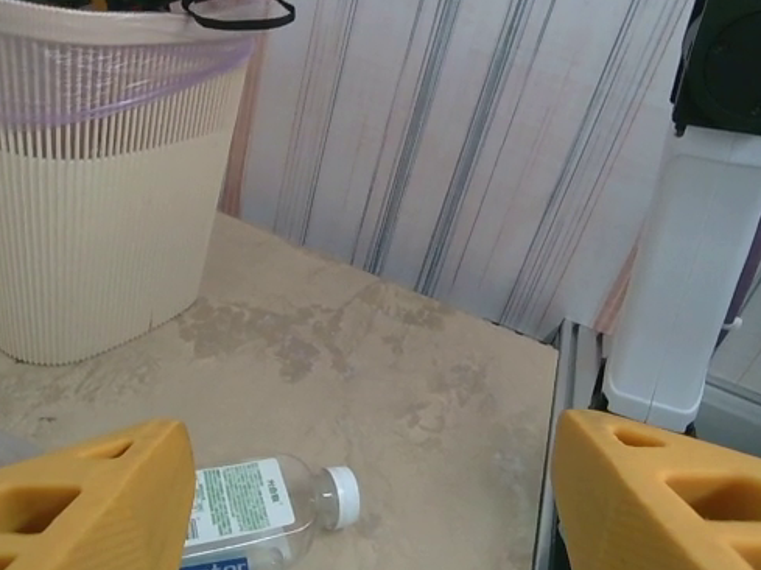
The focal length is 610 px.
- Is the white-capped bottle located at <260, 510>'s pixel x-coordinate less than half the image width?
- yes
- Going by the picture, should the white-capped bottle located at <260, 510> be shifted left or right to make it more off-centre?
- left
